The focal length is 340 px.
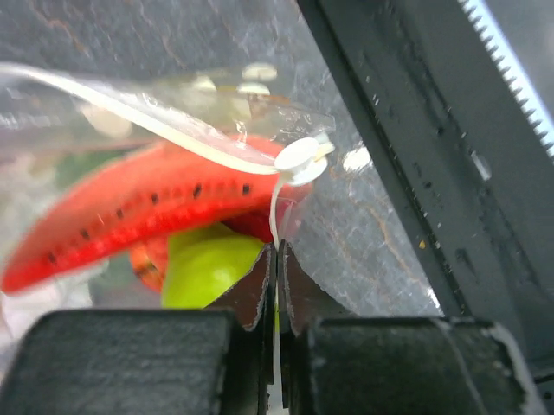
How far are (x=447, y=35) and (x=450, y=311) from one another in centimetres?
25.6

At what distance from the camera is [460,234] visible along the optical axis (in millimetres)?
303

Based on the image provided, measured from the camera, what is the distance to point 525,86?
295 mm

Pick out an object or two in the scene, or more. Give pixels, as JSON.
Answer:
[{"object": "green fruit", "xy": [209, 264]}]

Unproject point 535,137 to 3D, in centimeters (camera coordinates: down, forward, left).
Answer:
(-6.2, 29.0, -21.9)

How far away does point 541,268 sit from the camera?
0.283 meters

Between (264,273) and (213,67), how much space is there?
342mm

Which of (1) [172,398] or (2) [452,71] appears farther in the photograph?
(2) [452,71]

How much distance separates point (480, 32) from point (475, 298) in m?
0.242

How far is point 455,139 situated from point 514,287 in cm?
13.9

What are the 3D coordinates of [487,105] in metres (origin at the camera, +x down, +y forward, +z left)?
(-0.092, 0.301, -0.185)

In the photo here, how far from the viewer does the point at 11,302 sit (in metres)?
0.362

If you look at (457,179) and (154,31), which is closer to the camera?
(457,179)

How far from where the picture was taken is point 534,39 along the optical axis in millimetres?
296

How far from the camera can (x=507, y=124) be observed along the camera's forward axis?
0.972ft

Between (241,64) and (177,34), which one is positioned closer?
(241,64)

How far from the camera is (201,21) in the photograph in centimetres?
39.4

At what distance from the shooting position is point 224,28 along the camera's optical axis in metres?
0.384
